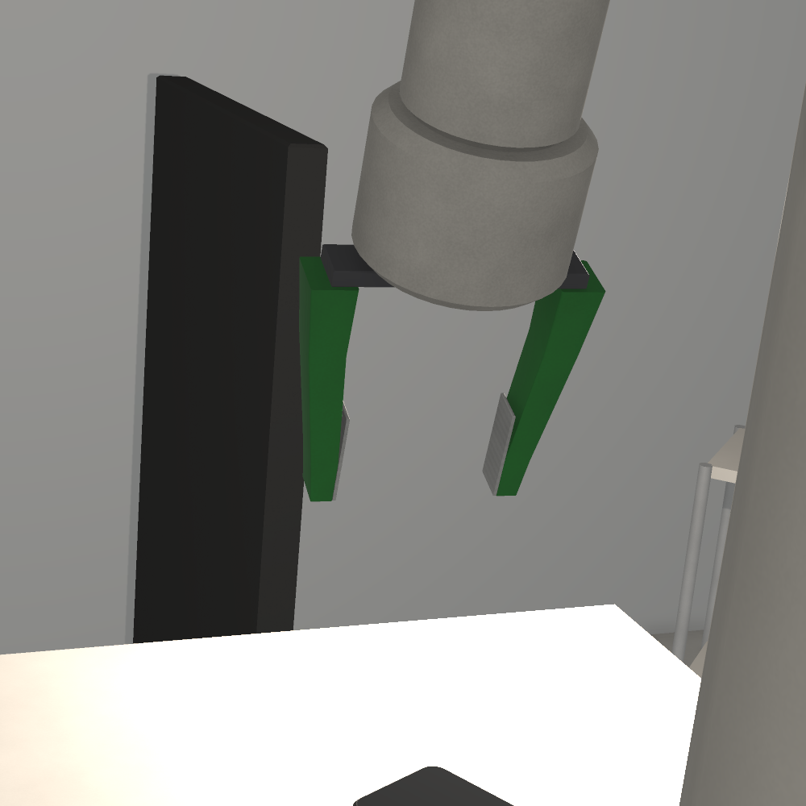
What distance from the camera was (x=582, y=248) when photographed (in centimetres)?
304.3

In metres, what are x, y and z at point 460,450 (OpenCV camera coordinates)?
(0.110, 0.091, 3.079)

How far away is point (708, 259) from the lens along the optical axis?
10.334 feet

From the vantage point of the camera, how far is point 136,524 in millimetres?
2886

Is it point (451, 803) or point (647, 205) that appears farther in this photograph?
point (647, 205)

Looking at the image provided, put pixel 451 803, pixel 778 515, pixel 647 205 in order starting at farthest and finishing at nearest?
1. pixel 647 205
2. pixel 451 803
3. pixel 778 515

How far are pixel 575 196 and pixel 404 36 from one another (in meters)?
2.37

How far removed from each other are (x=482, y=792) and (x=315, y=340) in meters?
0.40

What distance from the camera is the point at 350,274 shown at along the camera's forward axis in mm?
516

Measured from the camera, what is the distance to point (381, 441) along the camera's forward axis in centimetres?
301.2

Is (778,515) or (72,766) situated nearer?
(778,515)

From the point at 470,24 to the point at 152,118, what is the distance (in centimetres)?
229.1

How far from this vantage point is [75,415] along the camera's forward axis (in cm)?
278.5

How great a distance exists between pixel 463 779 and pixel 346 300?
0.41 m

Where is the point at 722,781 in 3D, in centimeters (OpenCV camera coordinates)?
(3.6, 4.3, 18.4)

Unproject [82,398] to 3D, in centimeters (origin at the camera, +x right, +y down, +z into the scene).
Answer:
(-55.1, -0.8, 278.0)

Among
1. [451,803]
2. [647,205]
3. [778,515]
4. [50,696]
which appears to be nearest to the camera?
[778,515]

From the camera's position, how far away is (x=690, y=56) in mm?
3003

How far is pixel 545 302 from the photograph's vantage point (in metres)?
0.55

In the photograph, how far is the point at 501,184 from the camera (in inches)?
18.78

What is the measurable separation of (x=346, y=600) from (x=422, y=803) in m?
2.27

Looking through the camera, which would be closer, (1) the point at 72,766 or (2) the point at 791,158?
(1) the point at 72,766

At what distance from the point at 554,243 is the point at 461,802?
0.42 meters
